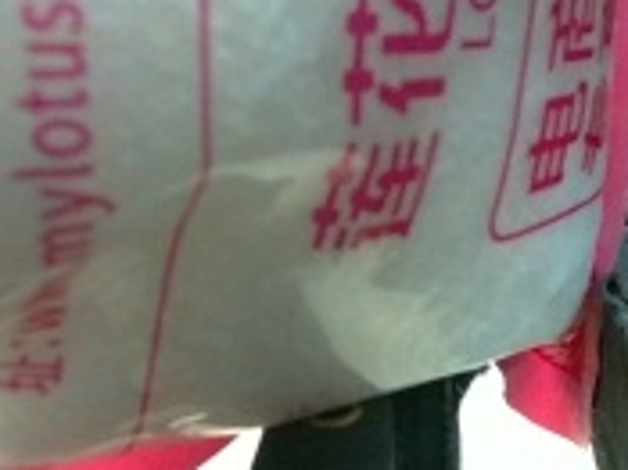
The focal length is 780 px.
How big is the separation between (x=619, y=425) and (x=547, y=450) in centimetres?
14.3

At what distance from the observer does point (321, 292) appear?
0.064 metres

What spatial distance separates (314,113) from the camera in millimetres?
55

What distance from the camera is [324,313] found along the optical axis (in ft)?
0.213

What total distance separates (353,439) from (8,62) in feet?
0.132

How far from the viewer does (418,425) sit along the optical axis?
0.254 feet

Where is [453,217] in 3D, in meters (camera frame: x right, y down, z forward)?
(0.012, -0.002, 0.065)

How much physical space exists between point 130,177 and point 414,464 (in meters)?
0.043

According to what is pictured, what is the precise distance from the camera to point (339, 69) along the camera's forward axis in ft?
0.177

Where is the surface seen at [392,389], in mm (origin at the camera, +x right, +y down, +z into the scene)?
(8, 15, 73)

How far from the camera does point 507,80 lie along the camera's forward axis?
6.1 cm

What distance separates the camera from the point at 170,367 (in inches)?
2.50

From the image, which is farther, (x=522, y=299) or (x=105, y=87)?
(x=522, y=299)

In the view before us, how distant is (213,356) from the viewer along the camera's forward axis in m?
0.064

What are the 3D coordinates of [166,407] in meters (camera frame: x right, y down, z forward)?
(-0.011, 0.014, 0.066)

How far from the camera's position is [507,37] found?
0.059 meters

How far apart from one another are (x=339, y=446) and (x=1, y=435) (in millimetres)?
26
